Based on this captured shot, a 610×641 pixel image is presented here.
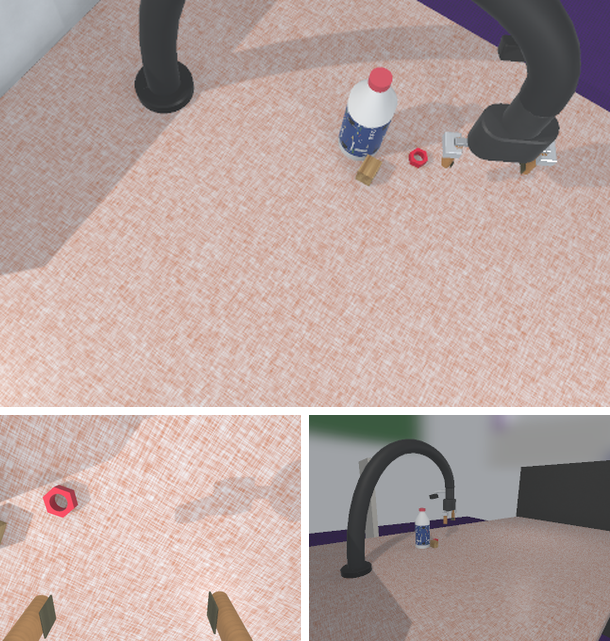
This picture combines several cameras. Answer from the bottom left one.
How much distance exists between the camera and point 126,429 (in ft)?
0.659

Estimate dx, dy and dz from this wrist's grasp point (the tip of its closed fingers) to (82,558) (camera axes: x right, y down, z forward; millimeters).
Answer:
(-62, -16, 99)

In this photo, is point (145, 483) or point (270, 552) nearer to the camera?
point (145, 483)

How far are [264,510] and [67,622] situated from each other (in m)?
0.257

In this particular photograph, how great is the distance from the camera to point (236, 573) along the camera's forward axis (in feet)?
0.832

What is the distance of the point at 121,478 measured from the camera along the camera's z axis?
21.5 cm

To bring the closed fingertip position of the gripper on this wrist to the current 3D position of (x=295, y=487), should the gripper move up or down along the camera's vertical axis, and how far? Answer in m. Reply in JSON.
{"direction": "up", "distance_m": 0.089}

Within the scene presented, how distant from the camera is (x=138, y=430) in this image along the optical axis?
0.201 m

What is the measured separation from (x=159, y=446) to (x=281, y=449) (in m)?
0.115

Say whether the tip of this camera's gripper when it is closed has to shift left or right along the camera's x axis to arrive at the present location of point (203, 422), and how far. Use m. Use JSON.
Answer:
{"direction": "right", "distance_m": 0.059}

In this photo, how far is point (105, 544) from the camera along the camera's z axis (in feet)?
0.779

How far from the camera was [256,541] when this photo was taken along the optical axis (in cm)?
24.1

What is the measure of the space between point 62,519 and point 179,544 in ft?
0.411

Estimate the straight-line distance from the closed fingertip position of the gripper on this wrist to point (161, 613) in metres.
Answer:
0.139

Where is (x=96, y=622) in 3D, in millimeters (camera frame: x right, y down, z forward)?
(-66, 114, 271)

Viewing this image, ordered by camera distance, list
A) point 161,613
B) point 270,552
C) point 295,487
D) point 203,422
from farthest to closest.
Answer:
point 161,613 > point 270,552 > point 295,487 > point 203,422

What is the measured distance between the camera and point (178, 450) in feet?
0.683

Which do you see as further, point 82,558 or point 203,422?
point 82,558

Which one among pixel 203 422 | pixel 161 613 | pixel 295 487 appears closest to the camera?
pixel 203 422

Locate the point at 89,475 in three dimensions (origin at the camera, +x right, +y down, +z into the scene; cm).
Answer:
(-5.8, -5.0, 21.3)

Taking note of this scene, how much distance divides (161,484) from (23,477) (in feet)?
0.431

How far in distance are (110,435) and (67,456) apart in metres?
0.044

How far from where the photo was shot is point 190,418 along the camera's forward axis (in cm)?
19.9

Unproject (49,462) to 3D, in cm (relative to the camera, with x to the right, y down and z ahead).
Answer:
(-9.5, -6.1, 20.9)

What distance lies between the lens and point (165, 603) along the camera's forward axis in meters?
0.265

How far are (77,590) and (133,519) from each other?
0.106 meters

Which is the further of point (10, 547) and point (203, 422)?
point (10, 547)
